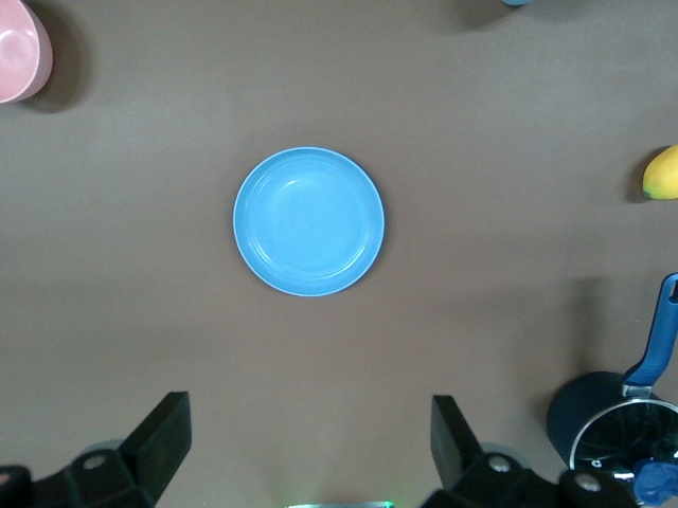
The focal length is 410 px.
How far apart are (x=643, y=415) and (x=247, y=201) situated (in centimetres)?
62.4

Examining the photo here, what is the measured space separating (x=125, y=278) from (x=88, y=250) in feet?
0.21

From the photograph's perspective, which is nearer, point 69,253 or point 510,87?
point 510,87

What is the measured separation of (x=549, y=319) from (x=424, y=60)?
39.5cm

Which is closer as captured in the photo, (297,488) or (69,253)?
(69,253)

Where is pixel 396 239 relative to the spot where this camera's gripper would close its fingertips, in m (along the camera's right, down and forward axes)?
(0.086, -0.082, 0.401)

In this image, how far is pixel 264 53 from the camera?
515 mm

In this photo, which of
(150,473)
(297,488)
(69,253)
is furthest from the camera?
(297,488)

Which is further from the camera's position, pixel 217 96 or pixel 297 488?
pixel 297 488

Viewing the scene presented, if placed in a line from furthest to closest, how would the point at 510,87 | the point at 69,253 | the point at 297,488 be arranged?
the point at 297,488 → the point at 69,253 → the point at 510,87

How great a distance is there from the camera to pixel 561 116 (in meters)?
0.52

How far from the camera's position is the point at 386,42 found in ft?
1.67

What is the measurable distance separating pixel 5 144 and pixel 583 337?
84.8 centimetres

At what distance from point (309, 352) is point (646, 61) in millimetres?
584

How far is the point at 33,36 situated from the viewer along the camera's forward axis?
19.96 inches

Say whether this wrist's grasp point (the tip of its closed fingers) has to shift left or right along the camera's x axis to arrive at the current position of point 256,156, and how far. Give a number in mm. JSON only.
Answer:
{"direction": "left", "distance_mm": 102}

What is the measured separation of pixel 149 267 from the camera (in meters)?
0.58

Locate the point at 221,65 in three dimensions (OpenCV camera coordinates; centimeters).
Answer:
(-15.3, -24.3, 51.9)

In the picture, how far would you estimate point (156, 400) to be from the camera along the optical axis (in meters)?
0.63

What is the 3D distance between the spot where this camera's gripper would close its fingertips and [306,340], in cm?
44.5

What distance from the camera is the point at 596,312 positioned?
0.58 metres

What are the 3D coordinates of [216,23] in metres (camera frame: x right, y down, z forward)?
(-0.156, -0.290, 0.509)

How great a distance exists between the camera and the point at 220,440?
64.5 cm

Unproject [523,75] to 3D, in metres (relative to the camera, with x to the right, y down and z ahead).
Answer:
(0.230, -0.227, 0.513)

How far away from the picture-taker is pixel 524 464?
642mm

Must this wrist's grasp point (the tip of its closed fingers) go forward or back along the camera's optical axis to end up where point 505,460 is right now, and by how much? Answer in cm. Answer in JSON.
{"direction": "back", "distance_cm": 6.0}

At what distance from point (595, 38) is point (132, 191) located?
24.77 inches
